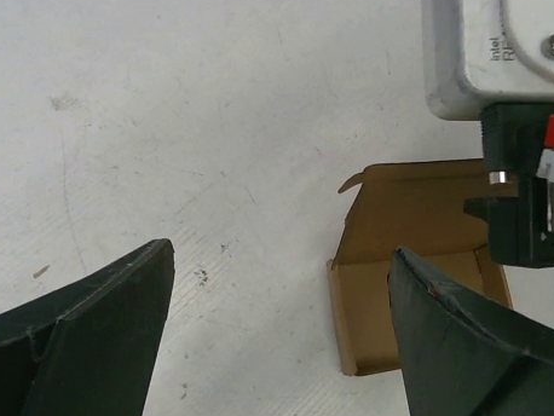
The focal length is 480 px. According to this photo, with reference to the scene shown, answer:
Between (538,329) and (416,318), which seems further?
(416,318)

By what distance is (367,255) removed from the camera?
0.36 meters

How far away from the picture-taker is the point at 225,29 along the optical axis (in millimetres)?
405

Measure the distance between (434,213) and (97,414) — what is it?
26.5cm

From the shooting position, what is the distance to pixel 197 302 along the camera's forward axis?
347 millimetres

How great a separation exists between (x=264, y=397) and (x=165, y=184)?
0.563ft

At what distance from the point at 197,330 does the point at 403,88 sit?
0.27 m

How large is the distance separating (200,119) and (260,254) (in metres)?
0.12

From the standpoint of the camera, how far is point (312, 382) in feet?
1.13

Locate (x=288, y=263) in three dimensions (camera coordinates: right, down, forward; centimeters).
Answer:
(0.9, 4.2, 36.3)

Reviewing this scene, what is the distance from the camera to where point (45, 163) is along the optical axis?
1.169 feet

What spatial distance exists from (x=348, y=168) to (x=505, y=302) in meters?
0.16

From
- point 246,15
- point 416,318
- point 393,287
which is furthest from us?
point 246,15

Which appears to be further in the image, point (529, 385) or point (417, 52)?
point (417, 52)

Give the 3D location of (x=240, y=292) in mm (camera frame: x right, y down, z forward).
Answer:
(-27, 62, 352)

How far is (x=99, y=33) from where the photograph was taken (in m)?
0.39

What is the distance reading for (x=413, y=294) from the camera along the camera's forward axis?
117mm

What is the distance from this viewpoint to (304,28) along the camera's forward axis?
0.42 metres

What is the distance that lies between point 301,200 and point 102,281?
27.5 cm

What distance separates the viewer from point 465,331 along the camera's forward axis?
81 mm

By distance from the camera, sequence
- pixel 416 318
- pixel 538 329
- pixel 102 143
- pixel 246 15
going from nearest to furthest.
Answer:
pixel 538 329, pixel 416 318, pixel 102 143, pixel 246 15

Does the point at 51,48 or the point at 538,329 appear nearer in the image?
the point at 538,329

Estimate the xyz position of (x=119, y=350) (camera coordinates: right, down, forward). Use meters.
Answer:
(-0.035, 0.032, 0.109)
